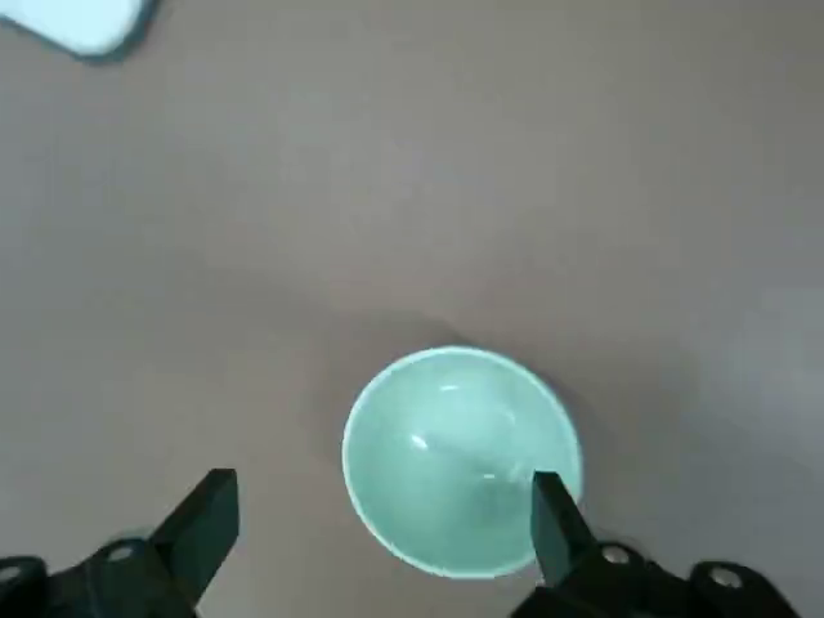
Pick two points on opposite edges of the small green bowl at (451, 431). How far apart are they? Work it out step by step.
Physical size ≈ 12.3 cm
Edges: (390, 552), (526, 370)
Size in the image = √((526 - 390)² + (552 - 370)²) = 227 px
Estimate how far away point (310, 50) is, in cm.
31.3
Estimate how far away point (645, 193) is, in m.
0.284
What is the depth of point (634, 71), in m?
0.281
